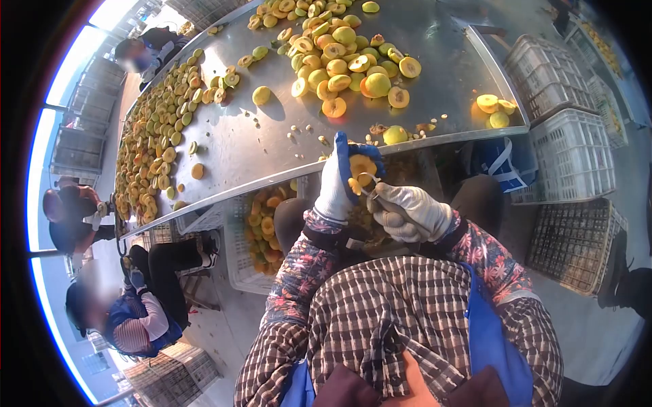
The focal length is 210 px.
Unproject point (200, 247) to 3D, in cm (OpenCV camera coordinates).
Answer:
(-89.4, 22.6, 103.7)

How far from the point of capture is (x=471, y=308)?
198 millimetres

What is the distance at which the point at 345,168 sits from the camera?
327mm

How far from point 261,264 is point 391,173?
0.653 m

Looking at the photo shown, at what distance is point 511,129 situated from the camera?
0.385 metres

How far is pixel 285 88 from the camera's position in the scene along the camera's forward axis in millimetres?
551

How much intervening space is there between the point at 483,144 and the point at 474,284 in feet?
1.997

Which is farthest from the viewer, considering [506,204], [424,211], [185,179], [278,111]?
[506,204]

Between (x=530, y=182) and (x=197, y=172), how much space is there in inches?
47.46

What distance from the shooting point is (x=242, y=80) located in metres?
0.590

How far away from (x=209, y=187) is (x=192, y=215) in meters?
0.458

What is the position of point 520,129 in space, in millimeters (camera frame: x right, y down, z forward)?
(465, -215, 374)

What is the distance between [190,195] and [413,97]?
81.8cm

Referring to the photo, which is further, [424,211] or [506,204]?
[506,204]

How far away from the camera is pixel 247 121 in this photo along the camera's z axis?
1.878 feet

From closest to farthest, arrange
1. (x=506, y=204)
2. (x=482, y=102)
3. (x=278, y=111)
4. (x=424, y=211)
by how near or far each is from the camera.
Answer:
(x=424, y=211) < (x=482, y=102) < (x=278, y=111) < (x=506, y=204)

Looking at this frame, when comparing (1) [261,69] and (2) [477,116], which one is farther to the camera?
(1) [261,69]

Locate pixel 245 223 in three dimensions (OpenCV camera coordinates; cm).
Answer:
(-44.9, 5.6, 85.6)

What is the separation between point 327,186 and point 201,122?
686 millimetres

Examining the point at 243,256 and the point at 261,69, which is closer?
the point at 261,69

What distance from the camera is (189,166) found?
2.058ft

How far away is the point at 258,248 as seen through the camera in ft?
2.730

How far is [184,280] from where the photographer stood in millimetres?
1163
